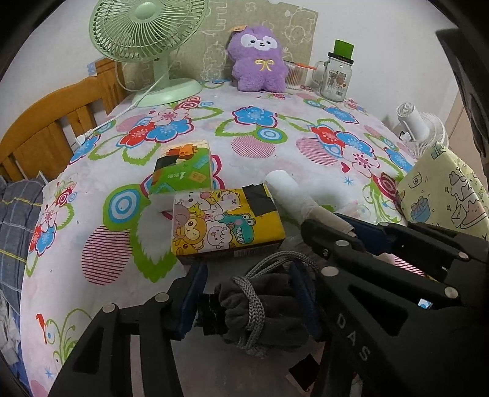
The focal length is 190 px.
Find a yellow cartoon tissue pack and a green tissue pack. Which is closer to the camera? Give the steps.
Yellow cartoon tissue pack: at (226, 223), depth: about 12.3 cm
Green tissue pack: at (183, 171), depth: about 14.9 cm
Compare the depths: 12.3 < 14.9
Closer: yellow cartoon tissue pack
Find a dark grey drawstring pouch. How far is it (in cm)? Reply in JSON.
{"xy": [266, 308], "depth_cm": 8.2}
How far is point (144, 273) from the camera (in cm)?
11.9
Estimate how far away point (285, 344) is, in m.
0.08
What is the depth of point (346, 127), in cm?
29.8
